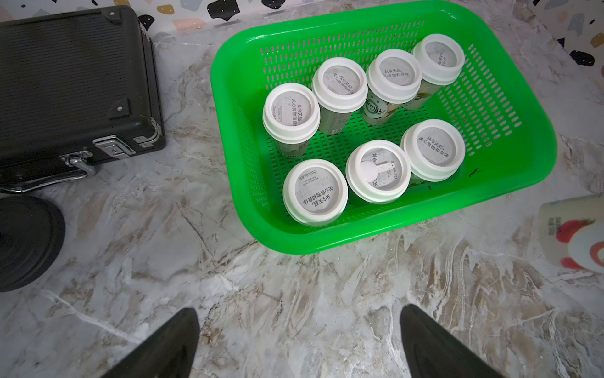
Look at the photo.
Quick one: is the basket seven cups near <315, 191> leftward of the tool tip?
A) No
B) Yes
A

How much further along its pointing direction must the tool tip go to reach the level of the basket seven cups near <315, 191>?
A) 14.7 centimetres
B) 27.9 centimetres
A

